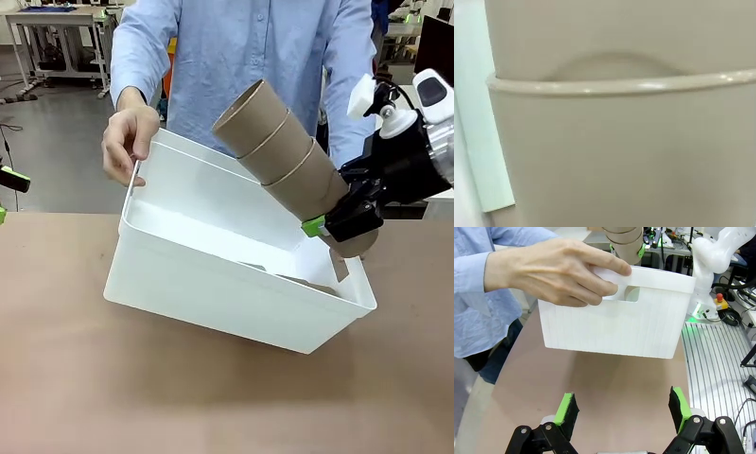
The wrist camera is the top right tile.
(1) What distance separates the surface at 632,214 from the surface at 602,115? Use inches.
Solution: 1.0 inches
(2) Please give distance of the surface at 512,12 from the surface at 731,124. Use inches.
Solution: 2.1 inches
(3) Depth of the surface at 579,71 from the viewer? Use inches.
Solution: 2.7 inches
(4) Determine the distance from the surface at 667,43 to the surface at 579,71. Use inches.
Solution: 0.7 inches
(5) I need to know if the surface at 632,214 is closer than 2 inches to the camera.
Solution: no
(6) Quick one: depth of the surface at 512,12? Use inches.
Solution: 2.8 inches
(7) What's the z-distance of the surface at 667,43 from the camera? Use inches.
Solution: 2.6 inches
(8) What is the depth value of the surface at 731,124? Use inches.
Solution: 2.8 inches
